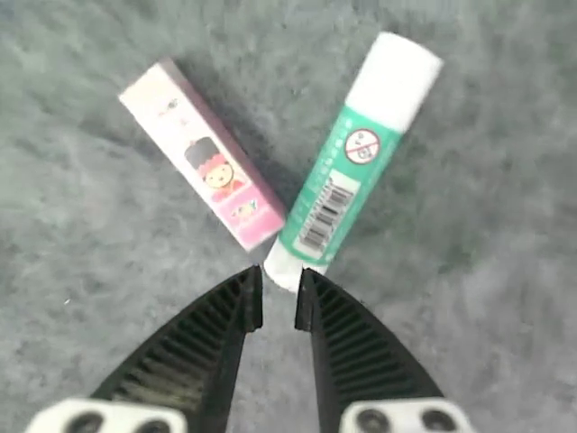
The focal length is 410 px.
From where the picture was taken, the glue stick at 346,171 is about 4.7 inches away.
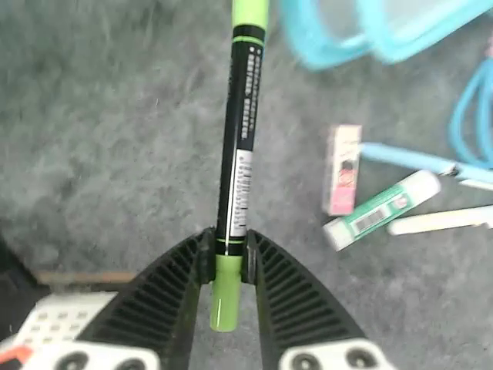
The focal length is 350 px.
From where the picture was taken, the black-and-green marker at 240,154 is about 4.8 inches away.
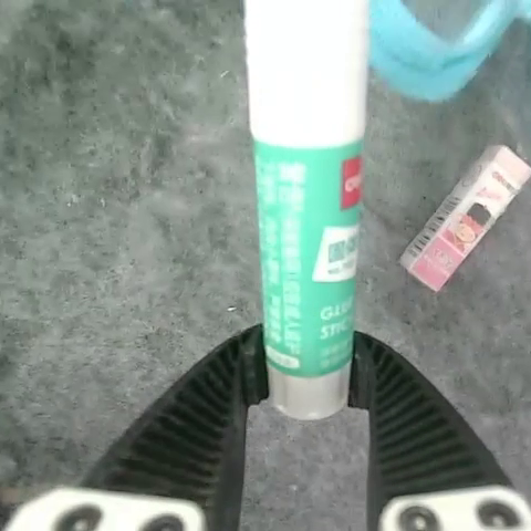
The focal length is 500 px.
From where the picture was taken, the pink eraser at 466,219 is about 7.4 inches away.
